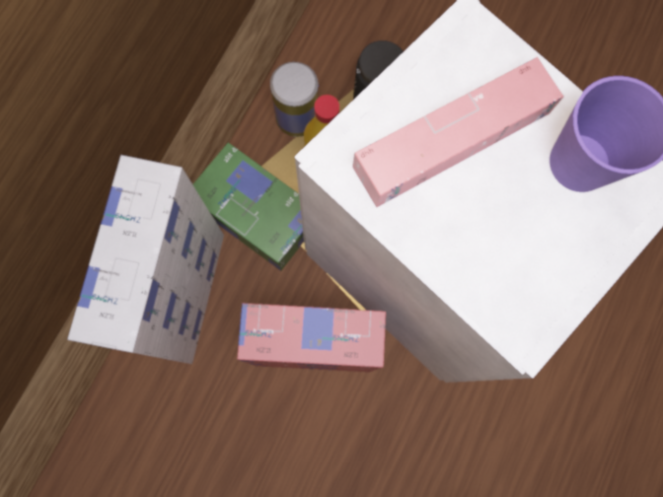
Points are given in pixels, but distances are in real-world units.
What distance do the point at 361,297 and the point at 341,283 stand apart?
51 millimetres

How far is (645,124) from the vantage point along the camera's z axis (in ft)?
1.760

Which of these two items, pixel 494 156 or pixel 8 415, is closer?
pixel 494 156

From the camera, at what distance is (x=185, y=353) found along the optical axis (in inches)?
34.88

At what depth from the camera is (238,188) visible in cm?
92.7

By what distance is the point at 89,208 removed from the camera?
1429 mm

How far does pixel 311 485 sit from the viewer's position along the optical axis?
910mm

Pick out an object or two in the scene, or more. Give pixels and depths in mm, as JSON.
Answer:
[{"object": "box", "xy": [149, 265], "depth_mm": 661}, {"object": "cup", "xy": [612, 134], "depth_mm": 577}]

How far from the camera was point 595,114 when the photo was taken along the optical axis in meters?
0.564

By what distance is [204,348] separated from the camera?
948mm

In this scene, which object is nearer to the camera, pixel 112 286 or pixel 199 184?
pixel 112 286

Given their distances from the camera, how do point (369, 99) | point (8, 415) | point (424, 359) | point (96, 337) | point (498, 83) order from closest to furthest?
point (498, 83), point (369, 99), point (96, 337), point (424, 359), point (8, 415)

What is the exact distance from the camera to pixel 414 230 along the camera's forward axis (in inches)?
22.84

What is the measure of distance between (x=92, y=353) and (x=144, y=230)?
101.7 centimetres

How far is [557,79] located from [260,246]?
459 mm

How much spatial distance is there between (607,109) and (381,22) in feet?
1.924

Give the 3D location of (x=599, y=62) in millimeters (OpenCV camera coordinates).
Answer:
(439, -305, 1055)

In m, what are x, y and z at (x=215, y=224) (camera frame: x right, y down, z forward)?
(-0.159, -0.033, 0.907)
